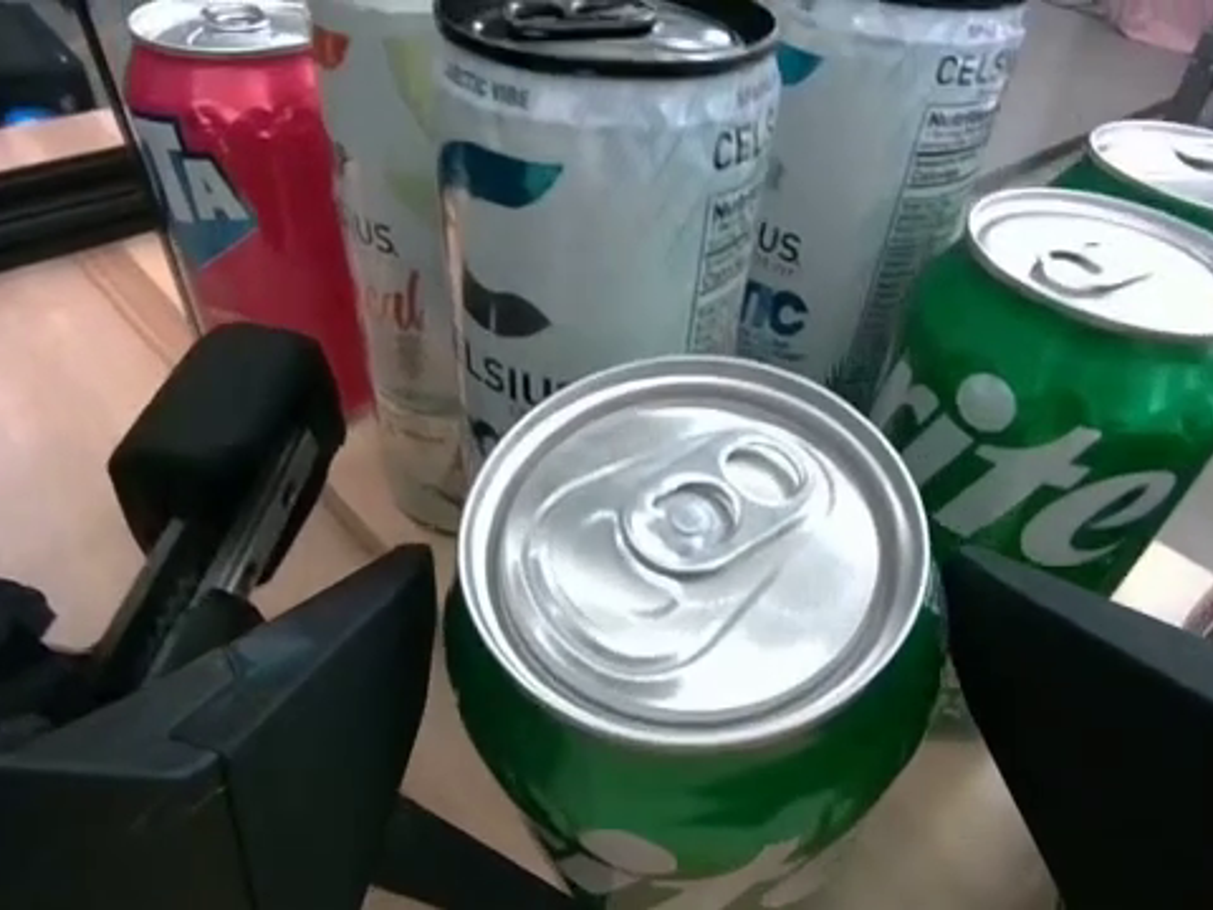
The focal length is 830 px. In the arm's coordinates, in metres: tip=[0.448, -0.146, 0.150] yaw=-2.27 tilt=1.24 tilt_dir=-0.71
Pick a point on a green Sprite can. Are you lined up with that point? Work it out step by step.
Green Sprite can: at (696, 628)
Where the gripper would land, going straight down: (710, 589)
Error right in the image ≈ -0.004 m
Error up in the image ≈ -0.017 m
Image right, in the arm's axes = (cos(yaw), sin(yaw)) = (cos(-2.27), sin(-2.27)) = (-0.644, -0.765)
Image up, in the arm's axes = (-sin(yaw), cos(yaw)) = (0.765, -0.644)
Move = error right × image right + error up × image up = -0.004 × (-0.644, -0.765) + (-0.017) × (0.765, -0.644) = (-0.010, 0.014) m
Target = tip + move = (0.448, -0.146) + (-0.010, 0.014) = (0.438, -0.132) m
Distance to move = √((-0.010)² + 0.014²) = 0.017 m
Lined up (within 0.02 m)? 0.017 < 0.02, so yes
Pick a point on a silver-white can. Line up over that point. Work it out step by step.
Silver-white can: at (612, 92)
Where the gripper would land, going straight down: (710, 589)
Error right in the image ≈ -0.015 m
Error up in the image ≈ 0.044 m
Image right, in the arm's axes = (cos(yaw), sin(yaw)) = (cos(-2.27), sin(-2.27)) = (-0.644, -0.765)
Image up, in the arm's axes = (-sin(yaw), cos(yaw)) = (0.765, -0.644)
Move = error right × image right + error up × image up = -0.015 × (-0.644, -0.765) + 0.044 × (0.765, -0.644) = (0.043, -0.017) m
Target = tip + move = (0.448, -0.146) + (0.043, -0.017) = (0.491, -0.163) m
Distance to move = √(0.043² + (-0.017)²) = 0.046 m
Lined up already (within 0.02 m)? 0.046 ≥ 0.02, so no
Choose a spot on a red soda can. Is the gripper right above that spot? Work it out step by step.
Red soda can: at (223, 102)
Where the gripper would land, going straight down: (710, 589)
Error right in the image ≈ -0.114 m
Error up in the image ≈ 0.140 m
Image right, in the arm's axes = (cos(yaw), sin(yaw)) = (cos(-2.27), sin(-2.27)) = (-0.644, -0.765)
Image up, in the arm's axes = (-sin(yaw), cos(yaw)) = (0.765, -0.644)
Move = error right × image right + error up × image up = -0.114 × (-0.644, -0.765) + 0.140 × (0.765, -0.644) = (0.181, -0.003) m
Target = tip + move = (0.448, -0.146) + (0.181, -0.003) = (0.629, -0.149) m
Distance to move = √(0.181² + (-0.003)²) = 0.181 m
Lined up (within 0.02 m)? 0.181 ≥ 0.02, so no
